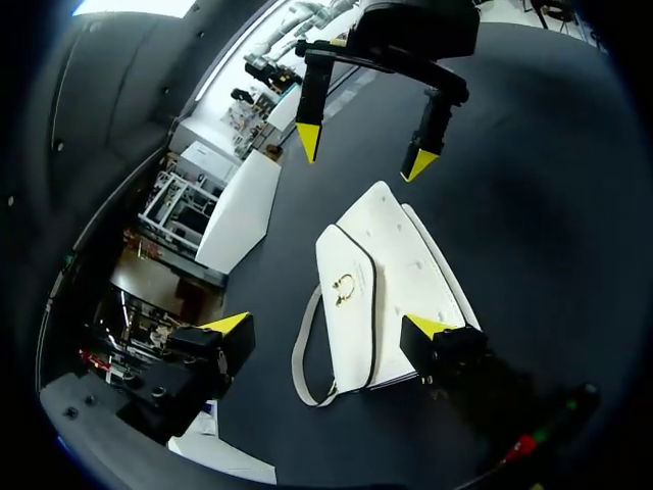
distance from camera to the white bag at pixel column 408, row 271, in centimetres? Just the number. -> 16.6
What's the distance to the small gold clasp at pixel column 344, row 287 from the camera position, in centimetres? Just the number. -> 21.3
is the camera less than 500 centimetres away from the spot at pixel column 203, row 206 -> Yes
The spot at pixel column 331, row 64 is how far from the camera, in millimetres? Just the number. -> 124
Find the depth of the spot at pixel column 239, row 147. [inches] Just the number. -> 191.5
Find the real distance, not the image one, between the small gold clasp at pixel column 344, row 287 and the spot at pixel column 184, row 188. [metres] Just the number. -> 4.347
